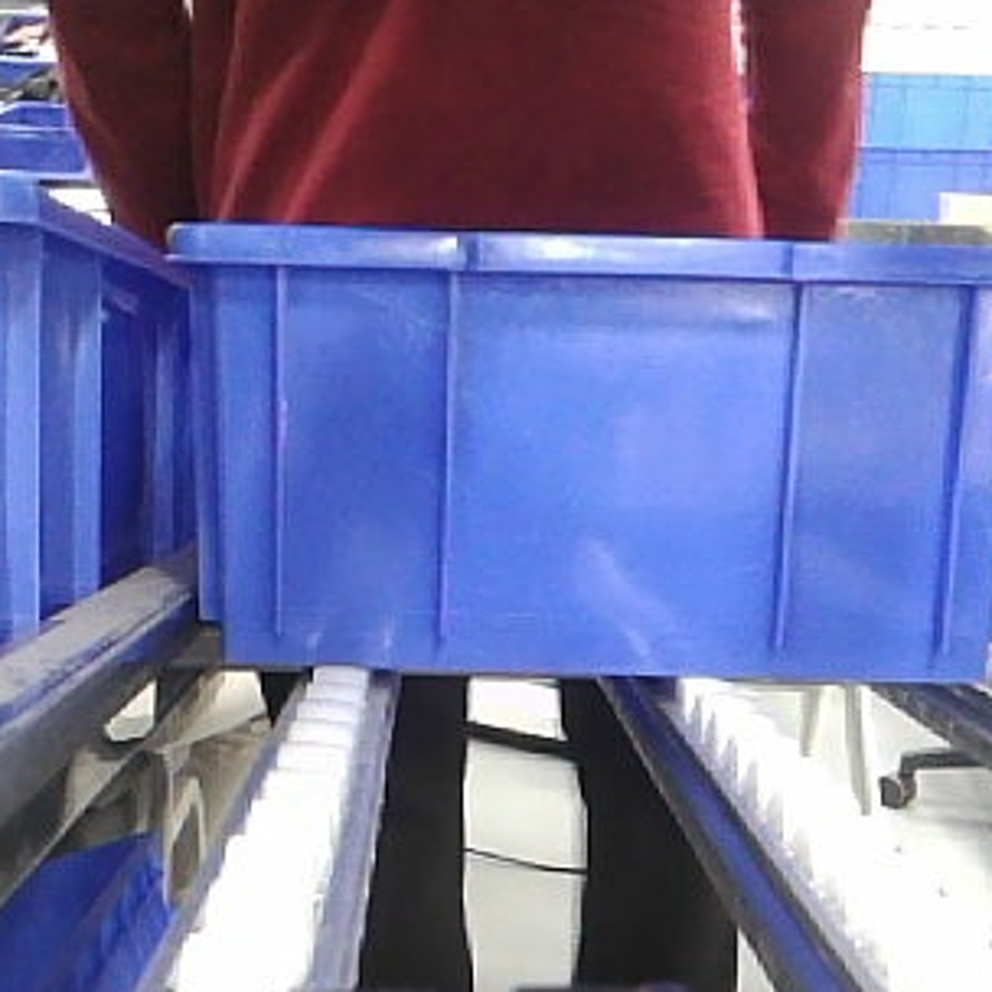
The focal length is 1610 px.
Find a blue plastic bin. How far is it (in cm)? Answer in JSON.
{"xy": [621, 455], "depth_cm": 63.6}
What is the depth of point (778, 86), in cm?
94.4
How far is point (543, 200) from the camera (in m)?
0.881
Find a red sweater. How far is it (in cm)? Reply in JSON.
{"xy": [458, 76], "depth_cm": 87.5}
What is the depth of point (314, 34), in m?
0.900
